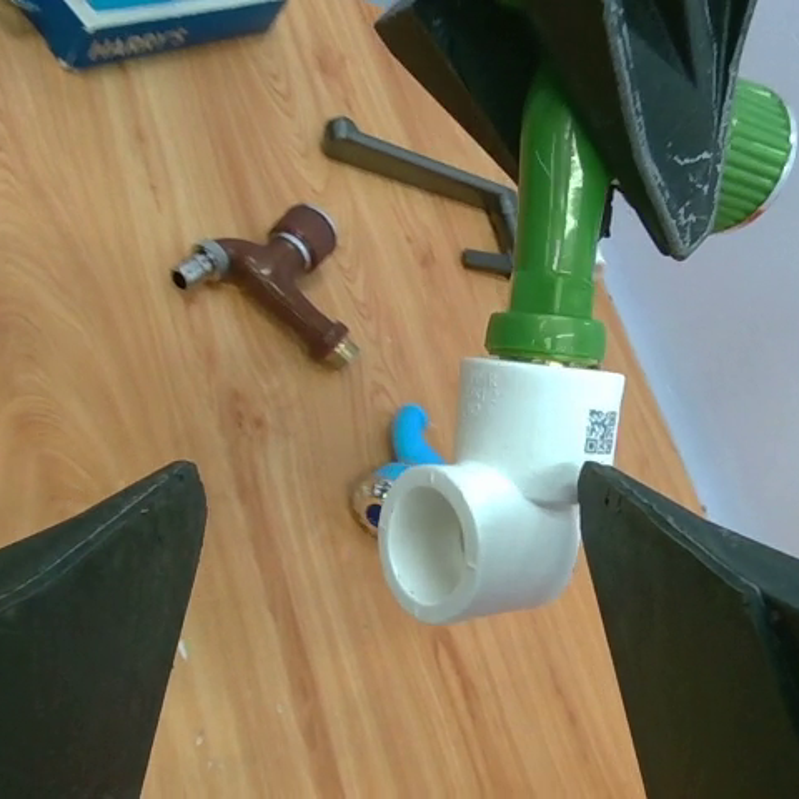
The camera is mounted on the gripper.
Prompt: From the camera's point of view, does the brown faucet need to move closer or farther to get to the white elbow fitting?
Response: closer

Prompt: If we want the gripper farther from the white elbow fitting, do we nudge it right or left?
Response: left

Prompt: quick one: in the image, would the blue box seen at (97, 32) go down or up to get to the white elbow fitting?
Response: down

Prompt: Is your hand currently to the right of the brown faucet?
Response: Yes

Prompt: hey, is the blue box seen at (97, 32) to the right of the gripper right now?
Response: No

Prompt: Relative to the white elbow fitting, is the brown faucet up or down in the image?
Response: up

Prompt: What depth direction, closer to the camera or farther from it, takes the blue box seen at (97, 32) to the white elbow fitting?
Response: closer

